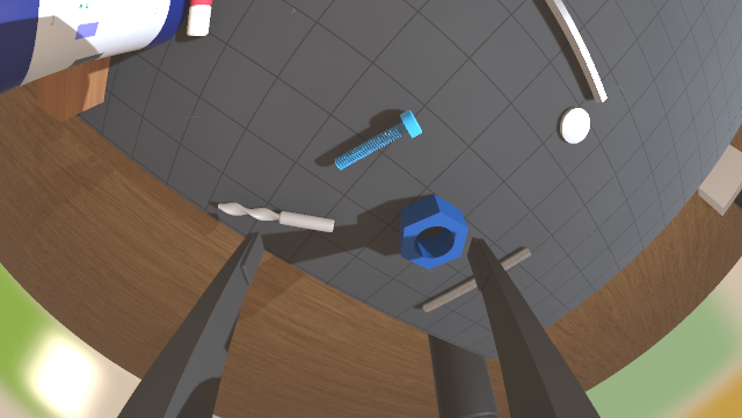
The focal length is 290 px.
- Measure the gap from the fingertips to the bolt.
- 4.8 centimetres
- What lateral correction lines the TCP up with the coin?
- 10.7 centimetres to the right
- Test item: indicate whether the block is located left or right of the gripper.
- left
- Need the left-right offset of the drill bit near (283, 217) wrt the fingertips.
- 4.3 centimetres to the left
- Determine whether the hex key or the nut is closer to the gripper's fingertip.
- the nut
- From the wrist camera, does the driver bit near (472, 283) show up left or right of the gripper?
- right
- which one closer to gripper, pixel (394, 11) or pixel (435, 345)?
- pixel (394, 11)
